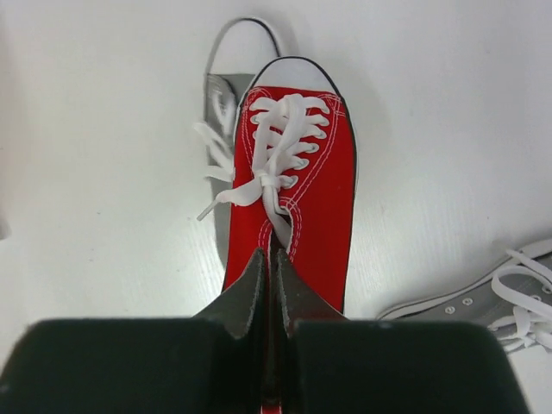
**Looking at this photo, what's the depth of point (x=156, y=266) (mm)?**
Its depth is about 380 mm.

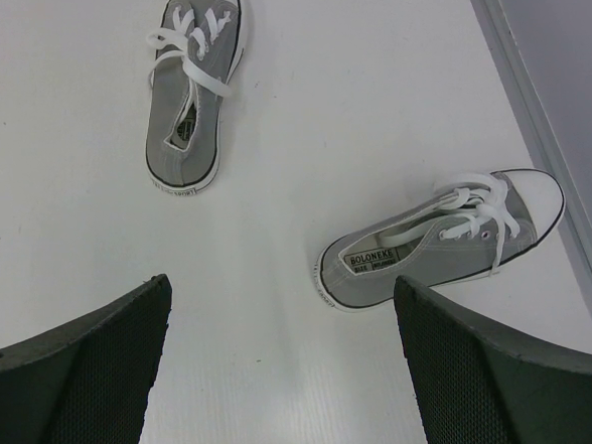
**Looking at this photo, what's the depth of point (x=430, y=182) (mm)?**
Its depth is about 405 mm.

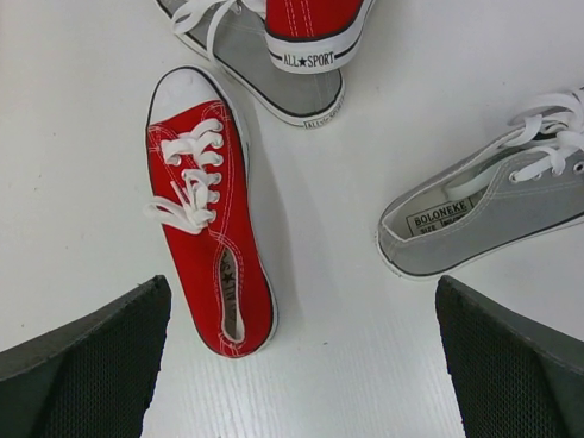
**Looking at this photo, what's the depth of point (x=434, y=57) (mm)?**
Its depth is about 396 mm.

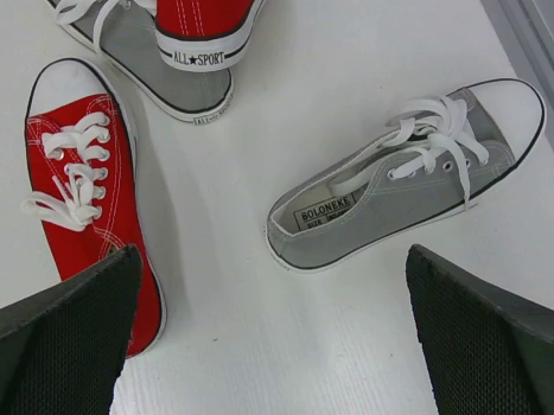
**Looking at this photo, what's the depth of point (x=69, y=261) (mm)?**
Its depth is about 338 mm.

